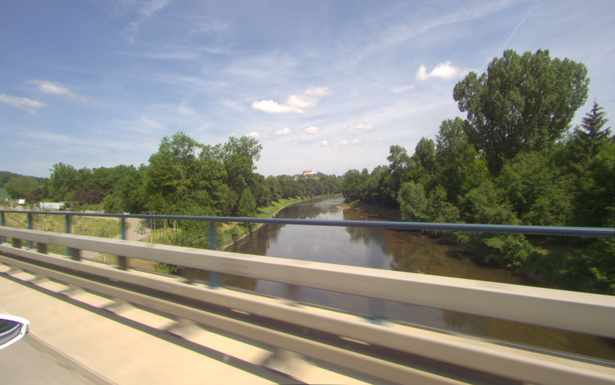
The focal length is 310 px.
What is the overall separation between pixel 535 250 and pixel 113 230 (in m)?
74.0

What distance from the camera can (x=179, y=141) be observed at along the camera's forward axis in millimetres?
69651

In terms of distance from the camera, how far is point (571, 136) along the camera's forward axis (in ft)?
167

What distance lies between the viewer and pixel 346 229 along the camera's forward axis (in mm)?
3362

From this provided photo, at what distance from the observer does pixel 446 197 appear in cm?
7198

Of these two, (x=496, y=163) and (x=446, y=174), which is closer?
(x=496, y=163)

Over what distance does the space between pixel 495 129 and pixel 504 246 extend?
38942 millimetres

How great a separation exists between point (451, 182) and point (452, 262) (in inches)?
846

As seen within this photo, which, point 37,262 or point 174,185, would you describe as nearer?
point 37,262

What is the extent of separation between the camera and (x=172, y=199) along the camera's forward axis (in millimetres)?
68577

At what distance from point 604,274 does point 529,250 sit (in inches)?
625

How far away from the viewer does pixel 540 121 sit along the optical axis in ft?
194

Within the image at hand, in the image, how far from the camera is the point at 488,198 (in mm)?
47983

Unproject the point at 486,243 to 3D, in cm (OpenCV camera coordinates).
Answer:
(2417, 594, 4257)

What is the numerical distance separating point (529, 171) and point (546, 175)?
9.30 feet

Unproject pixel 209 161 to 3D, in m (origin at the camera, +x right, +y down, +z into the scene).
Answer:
(-23.28, -8.33, 74.48)

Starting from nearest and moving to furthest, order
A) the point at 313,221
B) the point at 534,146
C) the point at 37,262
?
the point at 313,221 < the point at 37,262 < the point at 534,146

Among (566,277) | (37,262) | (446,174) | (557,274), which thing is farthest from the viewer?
(446,174)

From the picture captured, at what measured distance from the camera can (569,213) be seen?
131 ft

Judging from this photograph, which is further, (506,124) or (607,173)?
(506,124)

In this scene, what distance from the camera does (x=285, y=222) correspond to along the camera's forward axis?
3.70 meters

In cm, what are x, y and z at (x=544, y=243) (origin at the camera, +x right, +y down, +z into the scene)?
(3268, 596, 4345)

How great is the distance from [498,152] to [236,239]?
59.9 meters
